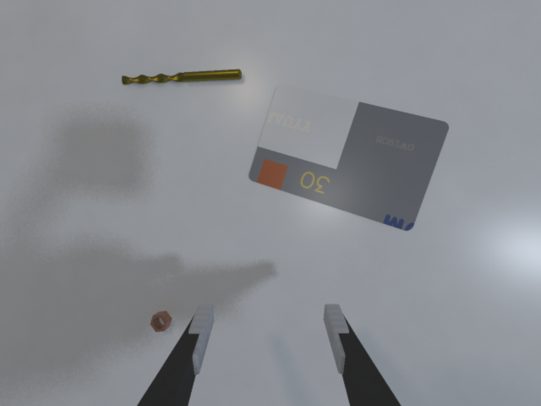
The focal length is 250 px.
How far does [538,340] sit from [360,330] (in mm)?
74

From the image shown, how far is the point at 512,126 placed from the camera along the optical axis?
110mm

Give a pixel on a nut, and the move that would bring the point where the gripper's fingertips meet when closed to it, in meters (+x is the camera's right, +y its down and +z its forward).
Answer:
[158, 324], offset (-0.065, 0.031, 0.054)

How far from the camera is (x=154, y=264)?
148 millimetres

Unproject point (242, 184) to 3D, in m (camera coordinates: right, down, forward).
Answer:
(-0.016, -0.010, 0.137)

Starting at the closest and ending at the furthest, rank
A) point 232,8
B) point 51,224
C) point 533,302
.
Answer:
point 533,302 < point 232,8 < point 51,224

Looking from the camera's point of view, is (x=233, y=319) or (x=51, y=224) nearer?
(x=233, y=319)

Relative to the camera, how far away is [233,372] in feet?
0.449

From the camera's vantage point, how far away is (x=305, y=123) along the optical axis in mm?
129

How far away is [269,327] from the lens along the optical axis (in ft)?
0.436

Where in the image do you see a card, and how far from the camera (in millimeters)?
[348, 155], 124 millimeters

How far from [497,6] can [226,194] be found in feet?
0.510

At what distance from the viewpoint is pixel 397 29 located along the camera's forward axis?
12.0cm

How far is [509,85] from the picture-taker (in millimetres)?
111

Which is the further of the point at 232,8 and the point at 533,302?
the point at 232,8

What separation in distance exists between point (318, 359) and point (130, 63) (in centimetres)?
20.2

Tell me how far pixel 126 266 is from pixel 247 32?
154 mm

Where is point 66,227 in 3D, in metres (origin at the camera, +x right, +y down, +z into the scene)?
(-0.134, 0.016, 0.162)

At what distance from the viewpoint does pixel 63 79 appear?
0.535 feet
